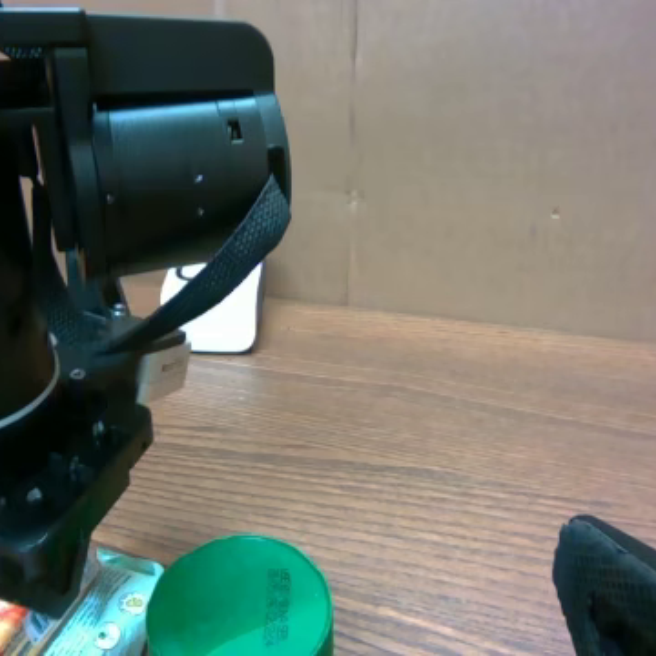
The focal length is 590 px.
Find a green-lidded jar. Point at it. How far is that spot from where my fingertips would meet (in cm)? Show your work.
Where the fingertips would meet: pixel (273, 542), depth ≈ 9.5 cm
Green-lidded jar: pixel (241, 604), depth ≈ 20.6 cm
Ahead = object depth - fingertip depth = 20.6 - 9.5 = 11.1 cm
Right of the fingertips ≈ -1.2 cm
Down from the fingertips ≈ 6.3 cm
Total distance = √(ahead² + right² + down²) = √(11.1² + (-1.2)² + 6.3²) = 12.8 cm
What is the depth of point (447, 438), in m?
0.429
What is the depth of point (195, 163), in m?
0.150
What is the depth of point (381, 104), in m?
0.557
